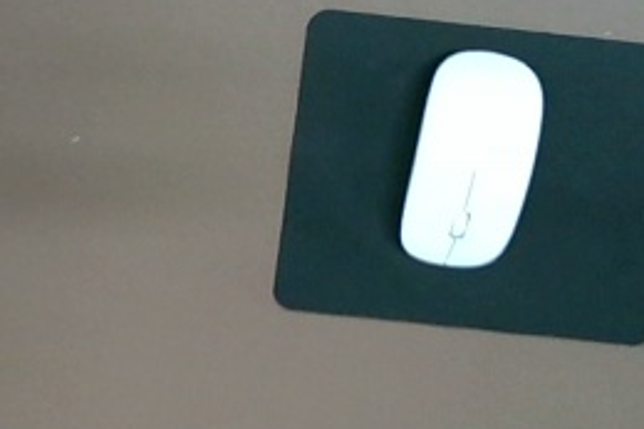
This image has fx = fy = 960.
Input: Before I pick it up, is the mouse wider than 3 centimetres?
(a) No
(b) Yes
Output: b
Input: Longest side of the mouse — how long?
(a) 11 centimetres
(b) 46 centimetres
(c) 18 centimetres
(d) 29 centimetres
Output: a
